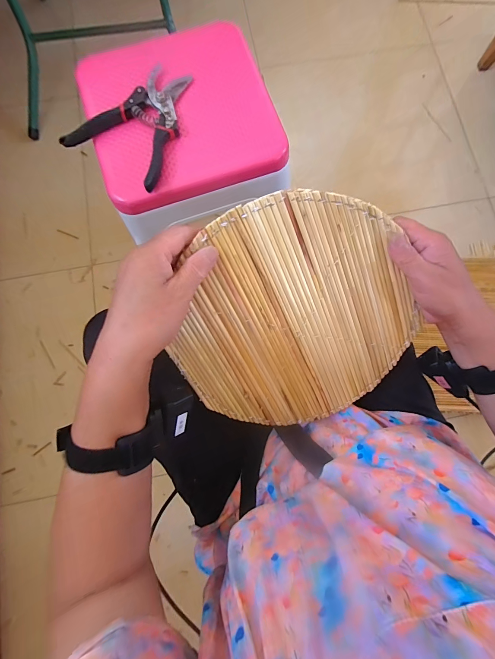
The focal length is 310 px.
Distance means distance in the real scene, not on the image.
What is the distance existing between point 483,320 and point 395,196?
2.472 ft

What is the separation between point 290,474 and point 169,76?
55.8cm

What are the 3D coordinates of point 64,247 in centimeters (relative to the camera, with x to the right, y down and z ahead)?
(-49.4, -22.3, 87.1)

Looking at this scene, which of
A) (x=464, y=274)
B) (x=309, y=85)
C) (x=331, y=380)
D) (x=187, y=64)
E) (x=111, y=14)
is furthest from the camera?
(x=111, y=14)

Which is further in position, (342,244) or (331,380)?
(331,380)

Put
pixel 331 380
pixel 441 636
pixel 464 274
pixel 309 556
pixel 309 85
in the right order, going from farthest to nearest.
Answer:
pixel 309 85, pixel 331 380, pixel 464 274, pixel 309 556, pixel 441 636

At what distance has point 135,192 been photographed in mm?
424

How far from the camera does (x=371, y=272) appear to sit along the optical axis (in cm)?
29.6

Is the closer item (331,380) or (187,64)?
(331,380)

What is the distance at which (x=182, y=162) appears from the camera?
427 mm

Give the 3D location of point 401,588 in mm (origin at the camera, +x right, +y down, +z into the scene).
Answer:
(94, 156, 176)

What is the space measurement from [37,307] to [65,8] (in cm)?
101.4

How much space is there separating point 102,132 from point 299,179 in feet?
2.030

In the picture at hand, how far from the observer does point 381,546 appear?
0.206 m

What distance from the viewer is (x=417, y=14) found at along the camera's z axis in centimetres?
96.7

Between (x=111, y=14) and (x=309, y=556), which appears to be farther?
(x=111, y=14)

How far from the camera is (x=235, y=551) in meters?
0.264

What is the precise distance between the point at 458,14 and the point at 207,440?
143.9cm

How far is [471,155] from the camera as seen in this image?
857 mm

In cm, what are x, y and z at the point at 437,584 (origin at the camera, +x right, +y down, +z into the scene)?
(11.2, 14.9, 16.9)

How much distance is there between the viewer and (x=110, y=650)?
202mm

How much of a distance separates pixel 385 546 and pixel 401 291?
0.226 m

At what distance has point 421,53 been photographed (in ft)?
3.087
